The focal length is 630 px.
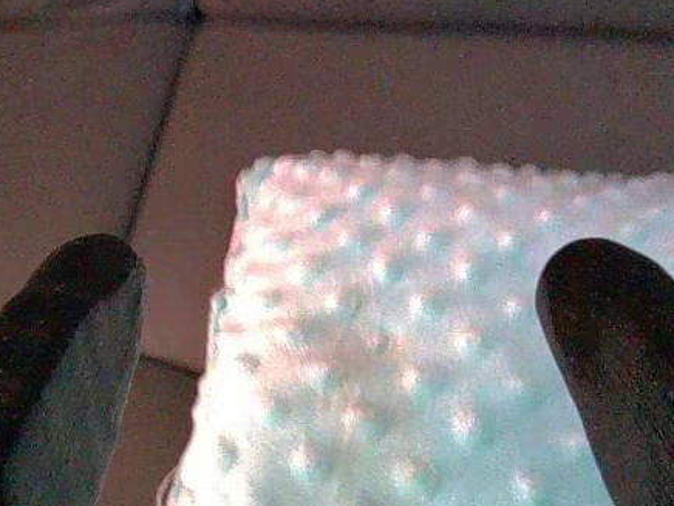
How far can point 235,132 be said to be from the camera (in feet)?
1.239

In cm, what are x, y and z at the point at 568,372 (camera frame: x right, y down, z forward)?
(3.6, 1.9, 10.1)

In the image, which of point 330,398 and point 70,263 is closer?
point 70,263

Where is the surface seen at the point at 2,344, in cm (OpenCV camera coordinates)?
(-3.7, 1.0, 6.7)

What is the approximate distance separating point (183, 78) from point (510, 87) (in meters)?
0.210

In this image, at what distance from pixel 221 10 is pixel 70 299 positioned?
42.7cm

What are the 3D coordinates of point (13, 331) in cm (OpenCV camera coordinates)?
(-3.7, 0.9, 6.9)

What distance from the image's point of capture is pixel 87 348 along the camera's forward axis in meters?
0.075

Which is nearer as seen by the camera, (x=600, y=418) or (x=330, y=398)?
(x=600, y=418)

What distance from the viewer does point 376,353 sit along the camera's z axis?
0.518 feet

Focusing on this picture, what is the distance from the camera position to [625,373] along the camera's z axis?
0.268 feet

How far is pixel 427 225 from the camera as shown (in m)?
0.187

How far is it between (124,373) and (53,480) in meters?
0.026

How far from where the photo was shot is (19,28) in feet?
1.366

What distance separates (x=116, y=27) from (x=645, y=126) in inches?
13.74

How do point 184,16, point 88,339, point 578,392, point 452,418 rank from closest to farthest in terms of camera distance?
point 88,339, point 578,392, point 452,418, point 184,16

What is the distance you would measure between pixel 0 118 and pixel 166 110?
10.0cm

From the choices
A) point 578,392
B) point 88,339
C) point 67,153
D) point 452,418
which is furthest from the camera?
point 67,153

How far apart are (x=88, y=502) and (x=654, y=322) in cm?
7.4

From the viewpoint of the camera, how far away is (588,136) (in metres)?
0.366

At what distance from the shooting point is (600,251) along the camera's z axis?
0.097 m

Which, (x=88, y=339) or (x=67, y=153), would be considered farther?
(x=67, y=153)

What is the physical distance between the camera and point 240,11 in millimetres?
453
